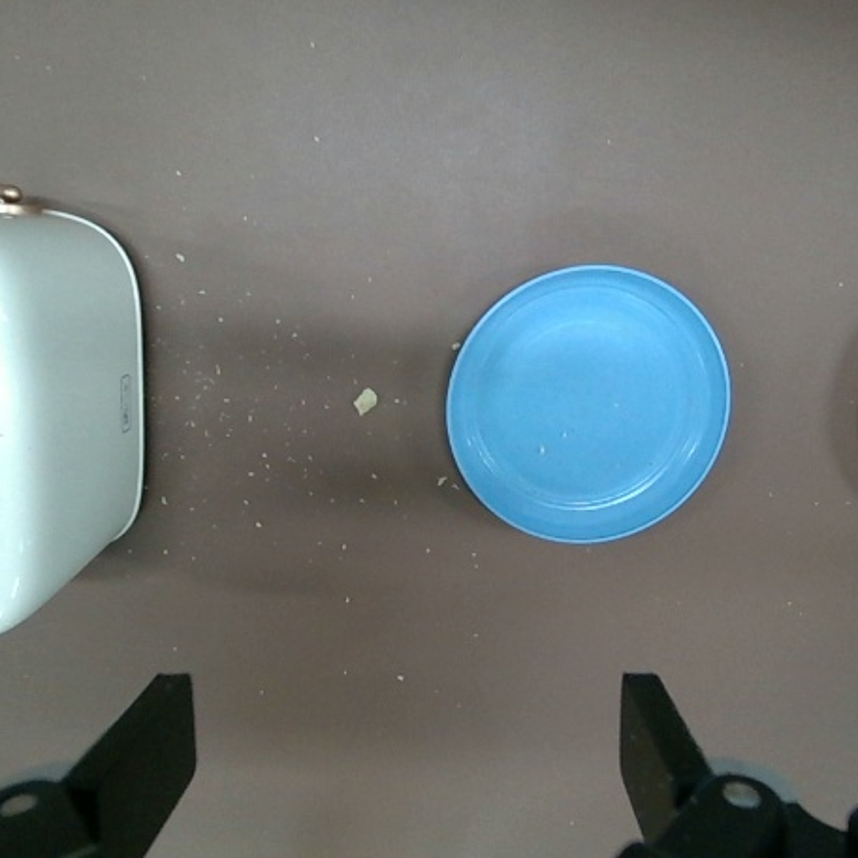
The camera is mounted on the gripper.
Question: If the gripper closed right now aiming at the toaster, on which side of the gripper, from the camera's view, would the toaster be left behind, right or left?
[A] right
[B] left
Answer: B

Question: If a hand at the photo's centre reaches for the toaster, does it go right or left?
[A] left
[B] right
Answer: A

